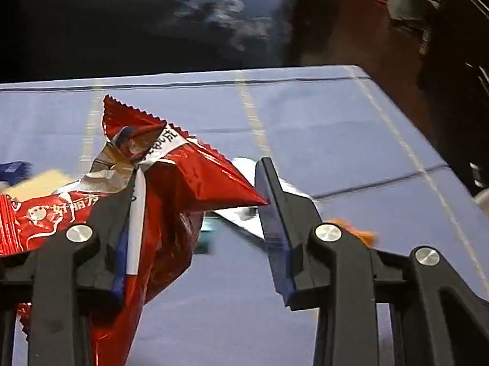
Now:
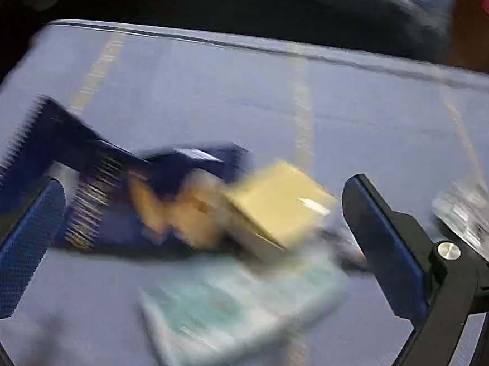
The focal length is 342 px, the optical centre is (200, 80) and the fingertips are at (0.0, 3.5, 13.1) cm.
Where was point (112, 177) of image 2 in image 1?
out of view
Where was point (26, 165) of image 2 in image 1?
out of view
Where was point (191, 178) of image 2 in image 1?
out of view
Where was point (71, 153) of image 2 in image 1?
out of view
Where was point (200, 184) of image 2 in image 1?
out of view
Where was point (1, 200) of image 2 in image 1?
out of view
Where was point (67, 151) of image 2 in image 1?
out of view
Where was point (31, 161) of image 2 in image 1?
out of view
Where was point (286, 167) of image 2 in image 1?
[52, 172]
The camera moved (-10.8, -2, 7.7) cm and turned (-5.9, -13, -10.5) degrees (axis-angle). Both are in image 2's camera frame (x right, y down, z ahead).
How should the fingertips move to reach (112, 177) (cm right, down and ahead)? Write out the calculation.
In image 1: out of view, so can't triangulate
Estimated depth: about 17.4 cm
Right of the camera: about -4.8 cm
Down from the camera: about 5.2 cm
From the fingertips = (right, down, depth) - fingertips = (-4.8, 5.2, 17.4) - (0.0, 3.5, 13.1) = (-4.8, 1.7, 4.3) cm
Would the fingertips close on that exact spot? no
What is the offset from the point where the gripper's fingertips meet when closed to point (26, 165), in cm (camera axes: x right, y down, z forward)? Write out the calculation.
In image 1: out of view, so can't triangulate
Estimated depth: about 16.3 cm
Right of the camera: about -9.4 cm
Down from the camera: about 4.6 cm
From the fingertips = (right, down, depth) - fingertips = (-9.4, 4.6, 16.3) - (0.0, 3.5, 13.1) = (-9.4, 1.1, 3.2) cm
Would the fingertips close on that exact spot? no
